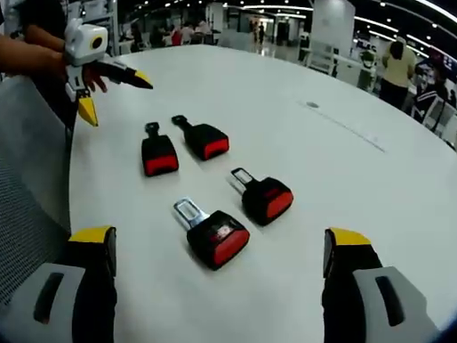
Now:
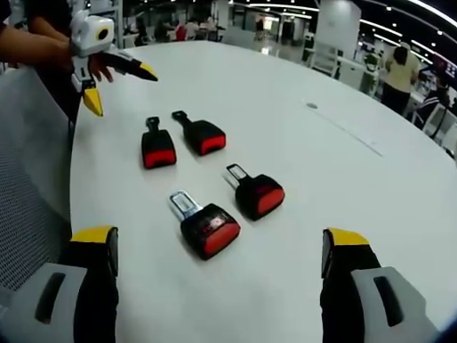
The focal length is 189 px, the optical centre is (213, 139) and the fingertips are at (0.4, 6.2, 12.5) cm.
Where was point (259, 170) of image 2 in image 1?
[264, 173]
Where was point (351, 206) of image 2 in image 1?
[356, 205]
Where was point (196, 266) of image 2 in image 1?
[204, 277]
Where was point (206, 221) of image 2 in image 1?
[214, 230]
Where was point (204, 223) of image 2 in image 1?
[212, 231]
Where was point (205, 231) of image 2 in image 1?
[213, 240]
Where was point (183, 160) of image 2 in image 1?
[186, 166]
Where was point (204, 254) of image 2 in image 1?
[214, 264]
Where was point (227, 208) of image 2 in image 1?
[234, 214]
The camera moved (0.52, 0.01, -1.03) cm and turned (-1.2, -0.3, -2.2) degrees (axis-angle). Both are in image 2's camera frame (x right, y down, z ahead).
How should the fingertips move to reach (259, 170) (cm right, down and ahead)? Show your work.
In image 1: (264, 173)
Lens distortion: small
Corrected for the turn = (264, 173) rotated by (1.2, 0.3, 2.2) degrees = (264, 171)
Parallax in x = 264 - 259 = 5 px, too small to triangulate
Depth by eye ~ 28.9 cm
Right of the camera ~ 7.2 cm
Down from the camera ~ 4.9 cm
From the fingertips = (right, down, depth) - fingertips = (7.2, 4.9, 28.9) - (0.4, 6.2, 12.5) = (6.8, -1.3, 16.4) cm
Is that point where the fingertips would close? no
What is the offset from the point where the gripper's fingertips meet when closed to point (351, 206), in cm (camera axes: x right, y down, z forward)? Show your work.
In image 1: (356, 205)
Lens distortion: too large to triangulate
Depth by eye ~ 22.5 cm
Right of the camera ~ 21.7 cm
Down from the camera ~ 10.5 cm
From the fingertips = (right, down, depth) - fingertips = (21.7, 10.5, 22.5) - (0.4, 6.2, 12.5) = (21.3, 4.3, 10.0) cm
Is that point where the fingertips would close? no
